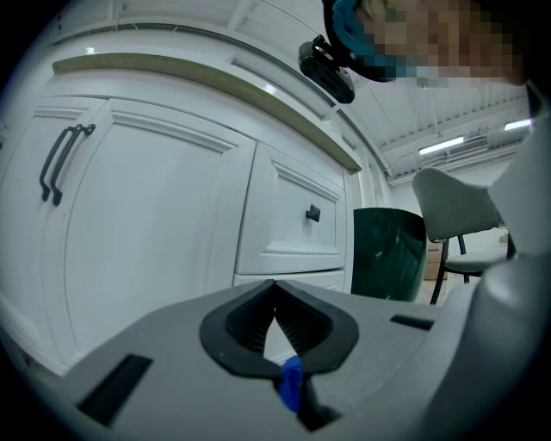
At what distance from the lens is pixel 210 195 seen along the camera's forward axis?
6.50 inches

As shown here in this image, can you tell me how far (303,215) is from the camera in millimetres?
260

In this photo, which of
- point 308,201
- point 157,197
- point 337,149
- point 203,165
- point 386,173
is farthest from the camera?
point 386,173

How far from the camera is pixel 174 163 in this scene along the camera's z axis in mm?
142

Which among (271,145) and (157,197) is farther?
(271,145)

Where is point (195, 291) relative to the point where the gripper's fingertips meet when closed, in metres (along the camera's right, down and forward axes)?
(-0.108, 0.041, 0.027)

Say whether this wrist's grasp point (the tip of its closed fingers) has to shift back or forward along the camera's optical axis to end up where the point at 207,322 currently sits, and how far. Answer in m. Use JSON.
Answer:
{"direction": "back", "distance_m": 0.060}

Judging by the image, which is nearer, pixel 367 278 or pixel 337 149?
pixel 337 149

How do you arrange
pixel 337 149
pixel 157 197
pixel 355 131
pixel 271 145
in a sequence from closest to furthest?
pixel 157 197 → pixel 271 145 → pixel 337 149 → pixel 355 131

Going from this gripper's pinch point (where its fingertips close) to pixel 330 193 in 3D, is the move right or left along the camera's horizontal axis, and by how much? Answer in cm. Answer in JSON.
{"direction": "right", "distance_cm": 13.6}

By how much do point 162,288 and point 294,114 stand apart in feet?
1.260

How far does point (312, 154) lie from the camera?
0.970 ft

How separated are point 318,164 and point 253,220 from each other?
225 mm

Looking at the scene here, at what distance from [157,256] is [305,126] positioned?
36.9 centimetres

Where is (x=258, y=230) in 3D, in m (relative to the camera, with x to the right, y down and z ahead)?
(-0.023, 0.020, 0.195)

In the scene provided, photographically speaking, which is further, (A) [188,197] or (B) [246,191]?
(B) [246,191]

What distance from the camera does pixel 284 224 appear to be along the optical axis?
0.750 feet

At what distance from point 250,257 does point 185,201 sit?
117mm

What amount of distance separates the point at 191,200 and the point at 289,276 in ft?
0.635

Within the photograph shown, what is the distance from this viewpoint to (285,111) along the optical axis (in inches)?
9.19

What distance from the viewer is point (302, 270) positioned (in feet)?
0.757

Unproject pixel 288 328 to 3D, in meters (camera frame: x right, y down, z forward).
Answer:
(0.012, 0.087, 0.083)

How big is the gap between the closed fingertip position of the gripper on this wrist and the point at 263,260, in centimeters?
8.6

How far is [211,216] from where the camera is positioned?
16.2cm

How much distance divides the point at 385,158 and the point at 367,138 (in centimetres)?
99.9

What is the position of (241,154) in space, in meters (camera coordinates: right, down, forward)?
(-0.052, -0.102, 0.193)

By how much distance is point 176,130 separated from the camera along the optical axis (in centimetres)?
14.1
